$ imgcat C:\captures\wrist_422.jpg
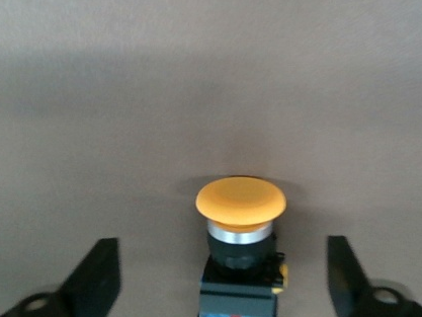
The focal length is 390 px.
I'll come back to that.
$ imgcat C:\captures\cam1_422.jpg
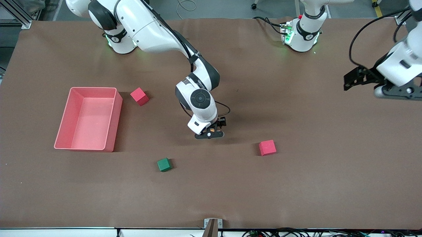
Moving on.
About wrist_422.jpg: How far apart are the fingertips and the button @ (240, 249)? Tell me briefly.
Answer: 0.8 centimeters away.
